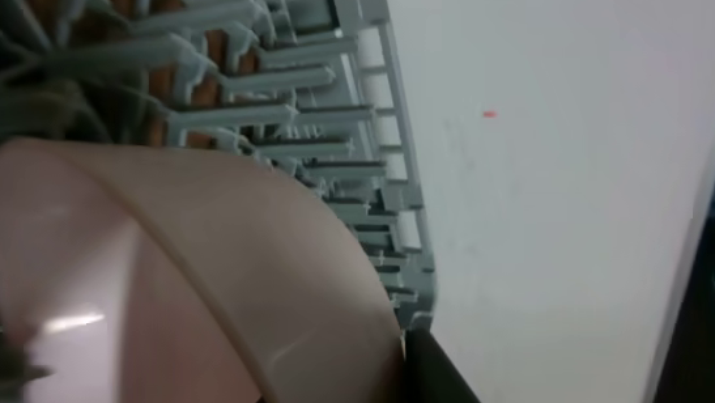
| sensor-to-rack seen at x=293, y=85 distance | 11.1 in. |
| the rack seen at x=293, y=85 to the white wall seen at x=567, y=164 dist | 11.4 in. |
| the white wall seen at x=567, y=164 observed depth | 16.5 in. |
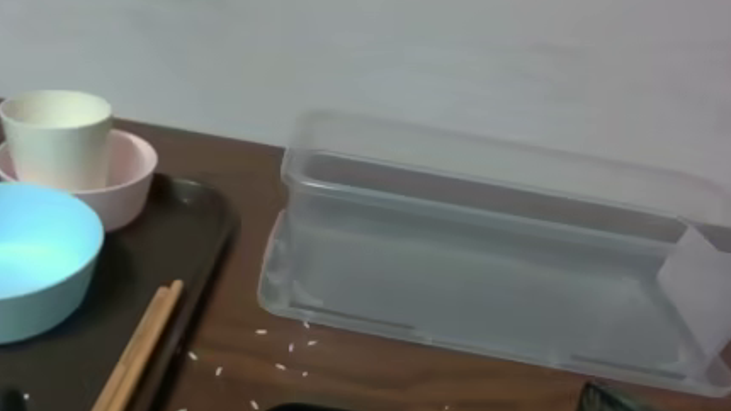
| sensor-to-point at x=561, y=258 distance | 13.9 in. |
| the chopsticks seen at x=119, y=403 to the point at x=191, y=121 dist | 15.8 in. |
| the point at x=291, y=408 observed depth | 10.2 in. |
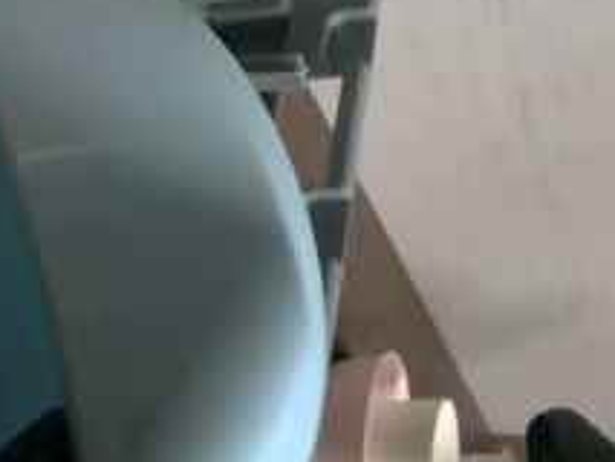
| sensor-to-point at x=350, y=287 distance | 28.2 in. |
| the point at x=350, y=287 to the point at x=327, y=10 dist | 12.8 in. |
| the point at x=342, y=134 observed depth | 15.5 in. |
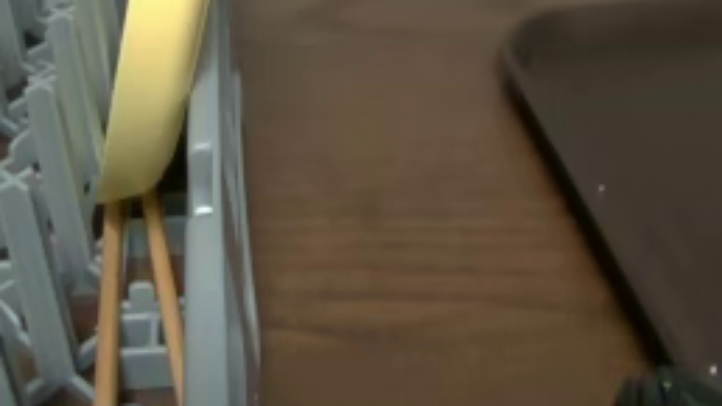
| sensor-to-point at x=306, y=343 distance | 12.8 in. |
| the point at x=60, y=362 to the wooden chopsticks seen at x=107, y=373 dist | 0.7 in. |
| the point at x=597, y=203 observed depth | 14.8 in. |
